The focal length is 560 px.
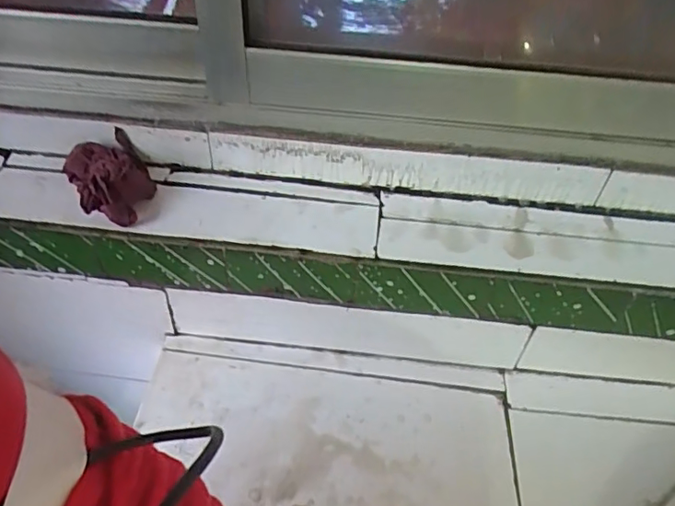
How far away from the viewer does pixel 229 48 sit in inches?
20.94

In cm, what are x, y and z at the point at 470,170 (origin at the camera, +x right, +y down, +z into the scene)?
(15.2, -9.5, 65.4)

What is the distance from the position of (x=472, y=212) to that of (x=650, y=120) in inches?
8.01

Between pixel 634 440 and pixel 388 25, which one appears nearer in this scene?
pixel 634 440

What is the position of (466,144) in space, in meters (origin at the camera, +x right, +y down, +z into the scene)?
(0.144, -0.121, 0.636)

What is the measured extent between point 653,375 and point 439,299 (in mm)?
320

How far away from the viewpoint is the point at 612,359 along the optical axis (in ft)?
2.366

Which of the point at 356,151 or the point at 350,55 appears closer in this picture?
the point at 350,55

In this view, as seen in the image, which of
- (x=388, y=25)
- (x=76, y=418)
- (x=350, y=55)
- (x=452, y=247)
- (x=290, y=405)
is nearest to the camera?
(x=76, y=418)

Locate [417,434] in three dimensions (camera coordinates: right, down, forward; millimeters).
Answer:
(95, 217, 676)

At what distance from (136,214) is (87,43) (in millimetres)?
184

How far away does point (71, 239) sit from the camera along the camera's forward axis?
2.000 ft

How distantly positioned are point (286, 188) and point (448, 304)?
231mm

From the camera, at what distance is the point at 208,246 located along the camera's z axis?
0.601 m

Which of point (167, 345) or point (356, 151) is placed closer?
point (356, 151)

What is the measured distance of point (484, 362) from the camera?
0.739 meters

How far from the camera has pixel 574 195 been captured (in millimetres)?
674

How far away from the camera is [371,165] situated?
646mm

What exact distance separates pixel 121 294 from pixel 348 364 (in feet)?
0.981

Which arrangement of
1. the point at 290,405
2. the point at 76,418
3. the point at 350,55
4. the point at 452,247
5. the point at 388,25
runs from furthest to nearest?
the point at 388,25, the point at 290,405, the point at 452,247, the point at 350,55, the point at 76,418

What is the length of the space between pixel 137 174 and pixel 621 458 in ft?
2.125

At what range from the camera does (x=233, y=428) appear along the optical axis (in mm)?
652

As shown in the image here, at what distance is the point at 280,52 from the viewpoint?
549 mm
